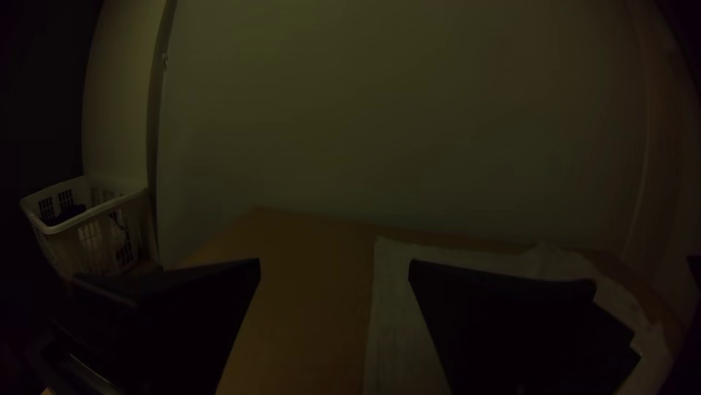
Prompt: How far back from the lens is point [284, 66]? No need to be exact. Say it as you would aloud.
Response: five hundred twenty-seven millimetres

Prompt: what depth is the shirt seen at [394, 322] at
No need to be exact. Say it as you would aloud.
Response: two hundred fifty-seven millimetres

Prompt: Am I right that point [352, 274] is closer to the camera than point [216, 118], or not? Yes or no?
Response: yes

